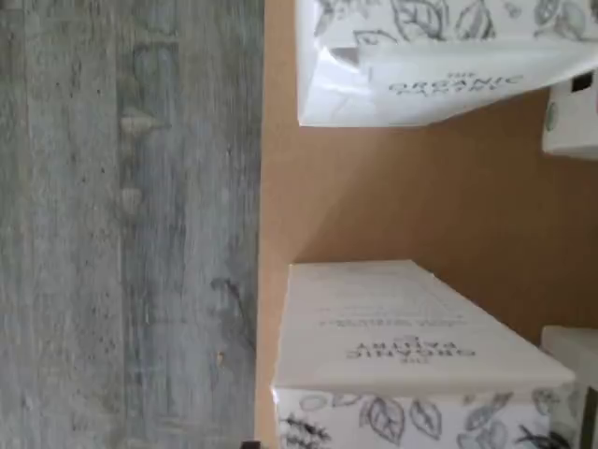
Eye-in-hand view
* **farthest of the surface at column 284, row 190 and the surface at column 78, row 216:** The surface at column 78, row 216.
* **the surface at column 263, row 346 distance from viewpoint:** 0.303m.
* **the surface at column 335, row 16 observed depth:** 0.108m.
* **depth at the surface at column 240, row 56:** 0.355m.
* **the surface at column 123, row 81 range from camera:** 0.352m.
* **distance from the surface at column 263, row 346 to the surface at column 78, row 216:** 0.152m.
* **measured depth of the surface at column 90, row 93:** 0.351m.
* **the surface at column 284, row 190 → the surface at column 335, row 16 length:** 0.188m.
